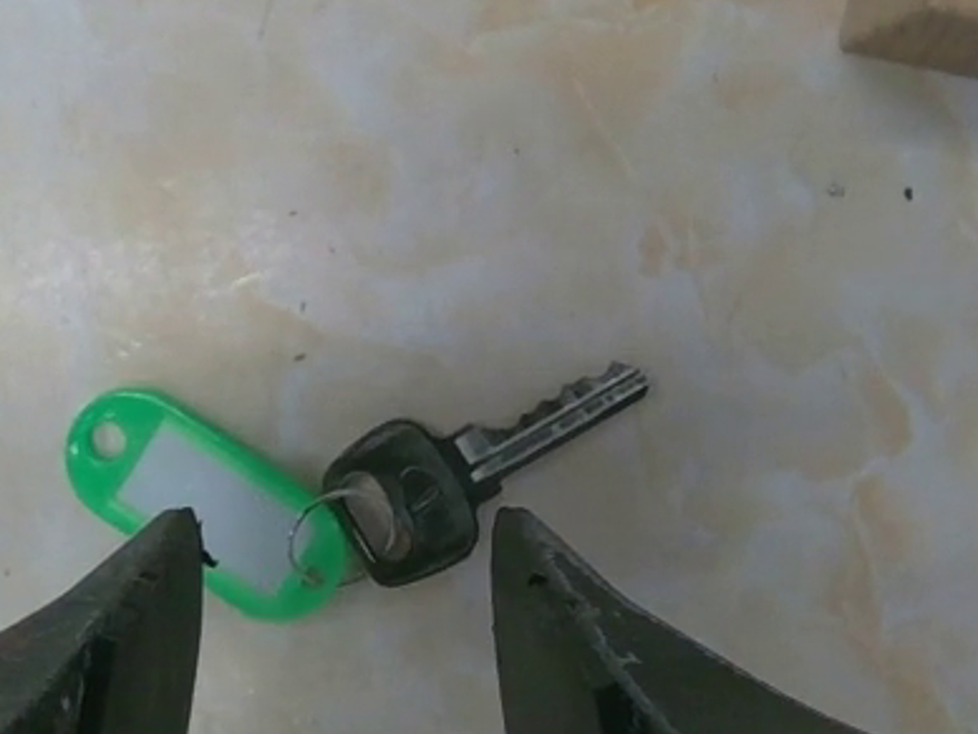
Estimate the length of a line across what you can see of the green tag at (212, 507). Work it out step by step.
Actual span ≈ 4.9 cm
Endpoints: (76, 417), (334, 589)
Apparent span = √((334 − 76)² + (589 − 417)²) = 310 px
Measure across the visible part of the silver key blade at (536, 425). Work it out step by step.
Actual span ≈ 3.1 cm
Endpoints: (466, 463), (639, 370)
Apparent span = √((639 − 466)² + (463 − 370)²) = 196 px
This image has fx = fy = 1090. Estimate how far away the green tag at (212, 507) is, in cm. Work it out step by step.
Distance from the camera = focal length × actual span / apparent span = 1090 × 4.9 / 310 = 17.2 cm
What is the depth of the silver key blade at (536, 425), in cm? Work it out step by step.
Distance from the camera = focal length × actual span / apparent span = 1090 × 3.1 / 196 = 17.2 cm
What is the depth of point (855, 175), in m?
0.167
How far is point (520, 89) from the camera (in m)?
0.166
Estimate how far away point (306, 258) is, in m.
0.170
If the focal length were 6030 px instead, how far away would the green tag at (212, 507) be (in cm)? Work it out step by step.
Distance from the camera = focal length × actual span / apparent span = 6030 × 4.9 / 310 = 95.3 cm
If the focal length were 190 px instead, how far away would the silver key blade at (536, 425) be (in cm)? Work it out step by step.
Distance from the camera = focal length × actual span / apparent span = 190 × 3.1 / 196 = 3.0 cm
